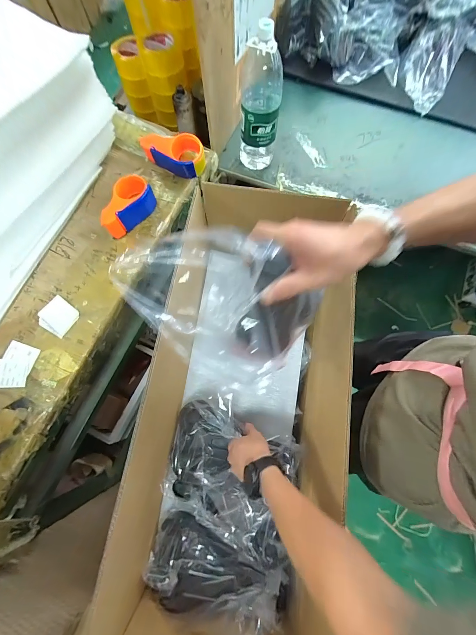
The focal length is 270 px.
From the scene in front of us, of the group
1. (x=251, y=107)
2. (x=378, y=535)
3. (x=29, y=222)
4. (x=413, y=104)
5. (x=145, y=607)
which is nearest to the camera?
(x=145, y=607)

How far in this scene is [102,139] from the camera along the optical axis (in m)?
0.704

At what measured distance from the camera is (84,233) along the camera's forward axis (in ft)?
2.240

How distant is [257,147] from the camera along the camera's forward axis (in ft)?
2.558

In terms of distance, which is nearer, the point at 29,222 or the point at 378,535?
the point at 29,222

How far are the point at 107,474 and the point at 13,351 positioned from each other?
28.18 inches

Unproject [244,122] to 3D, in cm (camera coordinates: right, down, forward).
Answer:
(1.7, -51.8, 72.0)

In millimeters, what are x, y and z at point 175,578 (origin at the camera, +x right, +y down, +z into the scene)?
(-118, 496, 515)

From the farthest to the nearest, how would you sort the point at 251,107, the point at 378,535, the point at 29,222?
the point at 378,535
the point at 251,107
the point at 29,222

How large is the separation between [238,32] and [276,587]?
122.1 centimetres

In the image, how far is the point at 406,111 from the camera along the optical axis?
36.45 inches

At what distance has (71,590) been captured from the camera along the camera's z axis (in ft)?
1.993

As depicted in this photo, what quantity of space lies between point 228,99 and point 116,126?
0.342 m

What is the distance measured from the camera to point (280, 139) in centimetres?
89.9

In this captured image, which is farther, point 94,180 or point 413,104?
point 413,104

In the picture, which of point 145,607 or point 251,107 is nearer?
point 145,607

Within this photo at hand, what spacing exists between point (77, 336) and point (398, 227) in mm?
623

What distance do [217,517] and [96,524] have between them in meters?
0.539

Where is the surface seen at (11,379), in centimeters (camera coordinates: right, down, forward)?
(-47.4, 13.1, 56.9)

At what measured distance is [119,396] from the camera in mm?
1162

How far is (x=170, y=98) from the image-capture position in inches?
30.15

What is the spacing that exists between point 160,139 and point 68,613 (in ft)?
3.535

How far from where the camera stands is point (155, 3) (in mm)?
687
